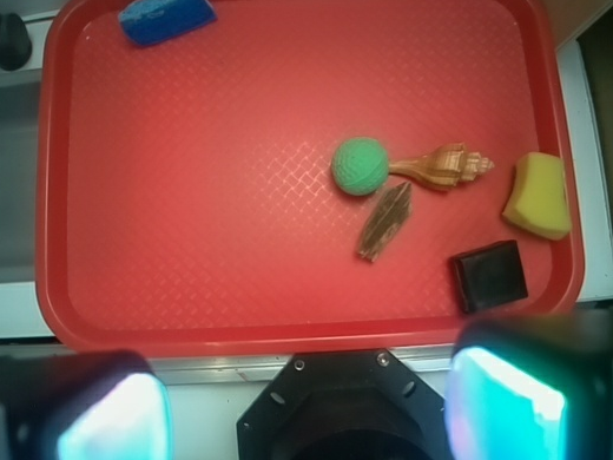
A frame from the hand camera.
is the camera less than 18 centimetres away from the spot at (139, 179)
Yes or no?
no

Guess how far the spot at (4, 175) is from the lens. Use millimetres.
314 millimetres

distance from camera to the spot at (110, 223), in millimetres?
296 millimetres

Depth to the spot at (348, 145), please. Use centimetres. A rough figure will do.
27 centimetres

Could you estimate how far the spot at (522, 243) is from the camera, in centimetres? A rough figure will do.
30 centimetres

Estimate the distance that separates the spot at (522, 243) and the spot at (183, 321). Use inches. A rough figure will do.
11 inches

